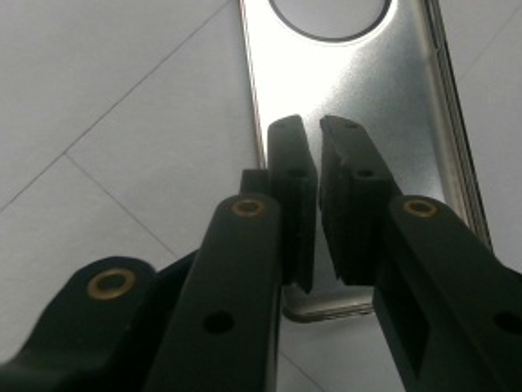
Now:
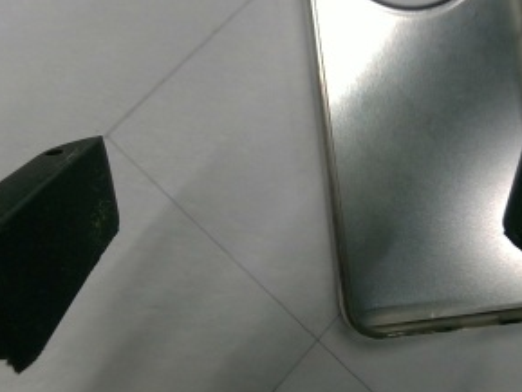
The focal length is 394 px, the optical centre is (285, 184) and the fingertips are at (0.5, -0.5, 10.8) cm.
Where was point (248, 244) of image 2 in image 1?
[192, 246]
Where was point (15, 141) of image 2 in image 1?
out of view
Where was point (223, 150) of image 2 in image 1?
[170, 164]
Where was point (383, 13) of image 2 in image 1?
[310, 45]
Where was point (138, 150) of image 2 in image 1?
[93, 165]
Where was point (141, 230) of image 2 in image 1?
[96, 236]
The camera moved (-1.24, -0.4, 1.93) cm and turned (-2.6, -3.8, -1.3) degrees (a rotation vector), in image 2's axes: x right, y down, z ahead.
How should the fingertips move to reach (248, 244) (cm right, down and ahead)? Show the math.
In image 1: (192, 246)
Lens distortion: small
Without the rotation = (192, 246) rotated by (2.6, 3.8, 1.3) degrees = (219, 225)
Parallax in x = 219 - 248 = -29 px
Pixels from centre = 219 - 285 = -66 px
Depth = (focal length * move right - pixels from centre * move ahead) / parallax = (394 * (-1.24) - (-66) * 1.93) / (-29) = (-488.56 - (-127.38)) / (-29) = -361.18 / (-29) = 12.5 cm
Right of the camera = (x - centre x) * depth / focal length = (248 - 285) * 12.5 / 394 = -1.2 cm
Down from the camera = (y - centre y) * depth / focal length = (244 - 184) * 12.5 / 394 = 1.9 cm
Offset = (right, down, depth) - fingertips = (-1.2, 1.9, 12.5) - (0.5, -0.5, 10.8) = (-1.7, 2.4, 1.7) cm
Would the fingertips close on that exact spot? no
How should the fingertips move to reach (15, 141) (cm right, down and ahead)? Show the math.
In image 1: out of view, so can't triangulate
Estimated depth: about 12.6 cm
Right of the camera = (x - centre x) * depth / focal length = (15 - 285) * 12.6 / 394 = -8.6 cm
Down from the camera = (y - centre y) * depth / focal length = (141 - 184) * 12.6 / 394 = -1.4 cm
Offset = (right, down, depth) - fingertips = (-8.6, -1.4, 12.6) - (0.5, -0.5, 10.8) = (-9.1, -0.9, 1.8) cm
Would the fingertips close on that exact spot? no
